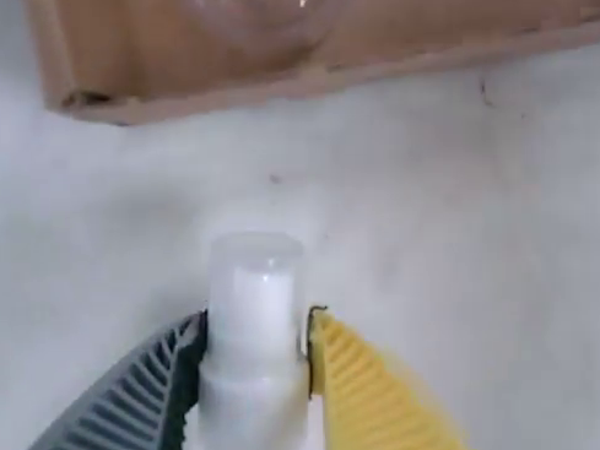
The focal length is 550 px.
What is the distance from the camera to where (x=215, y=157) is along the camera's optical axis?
0.480ft

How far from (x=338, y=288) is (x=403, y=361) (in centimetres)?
2.8

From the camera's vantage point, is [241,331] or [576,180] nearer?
[241,331]

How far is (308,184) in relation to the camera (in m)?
0.150

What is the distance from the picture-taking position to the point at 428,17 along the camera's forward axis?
0.149 m

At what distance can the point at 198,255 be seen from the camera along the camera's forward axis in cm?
14.7

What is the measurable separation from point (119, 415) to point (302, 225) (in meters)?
0.073

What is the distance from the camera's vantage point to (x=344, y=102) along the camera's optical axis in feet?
0.491

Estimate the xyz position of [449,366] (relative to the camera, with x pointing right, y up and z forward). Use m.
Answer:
(0.042, -0.040, 0.158)

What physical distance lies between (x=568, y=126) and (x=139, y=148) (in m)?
0.117

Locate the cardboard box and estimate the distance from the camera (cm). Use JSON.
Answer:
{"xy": [365, 36], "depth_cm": 14.7}

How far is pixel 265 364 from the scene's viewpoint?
113 mm

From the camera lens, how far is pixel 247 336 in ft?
0.371

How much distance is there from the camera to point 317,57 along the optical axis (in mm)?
146

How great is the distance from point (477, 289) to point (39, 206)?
0.396 feet

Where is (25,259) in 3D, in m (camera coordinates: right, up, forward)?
(-0.072, -0.009, 0.141)

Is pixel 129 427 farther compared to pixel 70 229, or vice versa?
pixel 70 229
